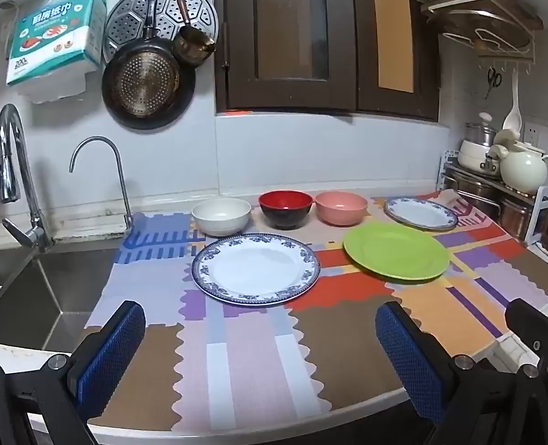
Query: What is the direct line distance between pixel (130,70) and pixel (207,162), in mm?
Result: about 297 mm
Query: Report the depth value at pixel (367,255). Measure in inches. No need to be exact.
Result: about 20 in
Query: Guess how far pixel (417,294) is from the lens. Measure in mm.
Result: about 397 mm
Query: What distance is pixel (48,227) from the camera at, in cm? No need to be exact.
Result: about 59 cm
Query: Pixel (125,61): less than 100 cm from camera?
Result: yes
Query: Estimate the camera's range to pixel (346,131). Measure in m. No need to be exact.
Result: about 0.71 m
